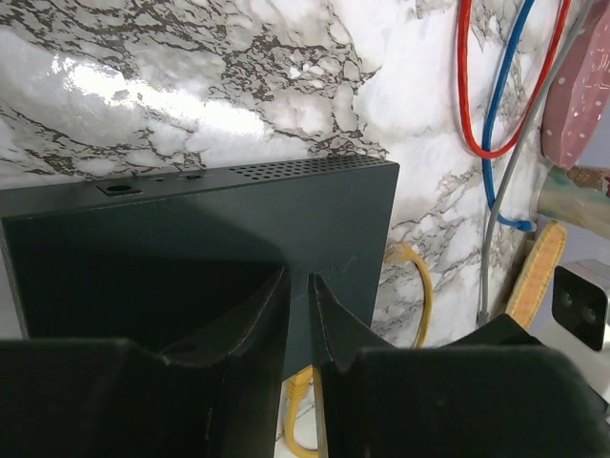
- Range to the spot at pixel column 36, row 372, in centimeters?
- about 3.4 centimeters
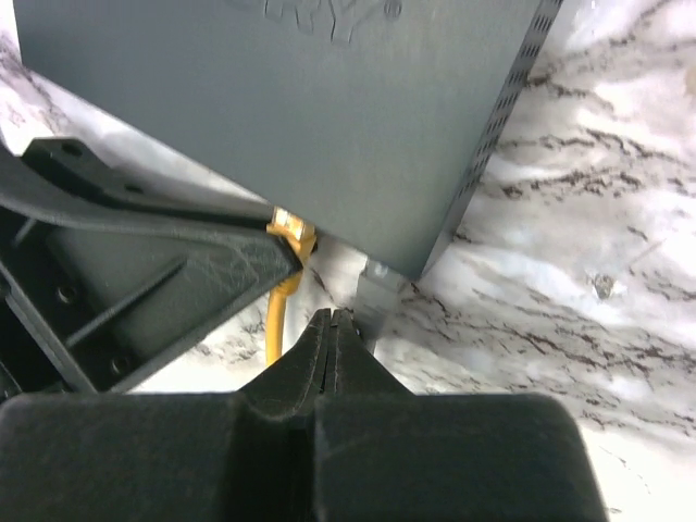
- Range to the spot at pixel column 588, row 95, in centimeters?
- about 9.3 centimeters
